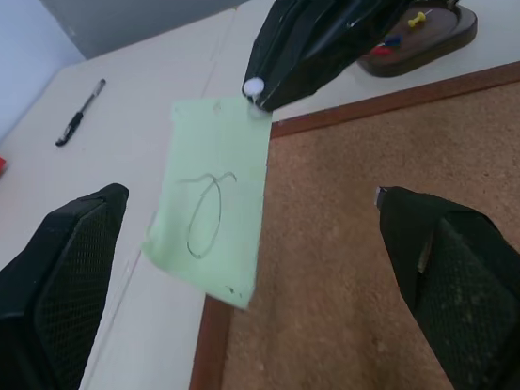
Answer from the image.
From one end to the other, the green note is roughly 6.9 centimeters.
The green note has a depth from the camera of 13.7 centimeters.
